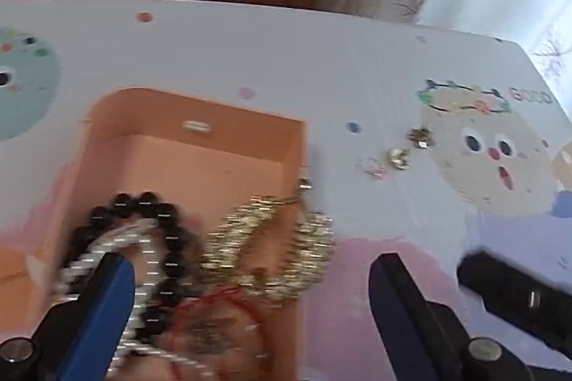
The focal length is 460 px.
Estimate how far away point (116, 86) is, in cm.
33.5
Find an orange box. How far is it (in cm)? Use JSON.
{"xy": [205, 155], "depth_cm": 31.5}
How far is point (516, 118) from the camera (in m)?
0.451
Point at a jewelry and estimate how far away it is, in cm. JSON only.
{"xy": [312, 243], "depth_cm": 23.4}
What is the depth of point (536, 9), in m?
0.532
